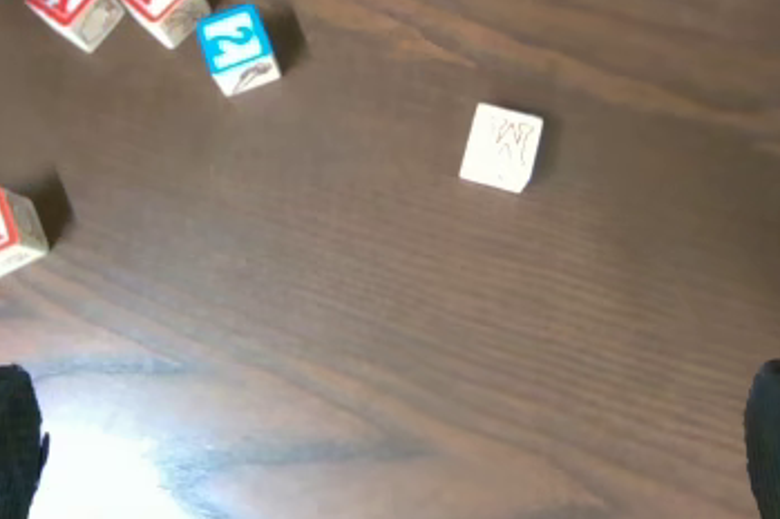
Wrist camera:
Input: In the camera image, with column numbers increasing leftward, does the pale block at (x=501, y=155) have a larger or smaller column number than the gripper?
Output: Smaller.
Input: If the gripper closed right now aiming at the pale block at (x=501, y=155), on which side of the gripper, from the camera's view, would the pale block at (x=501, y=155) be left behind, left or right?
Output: Right.
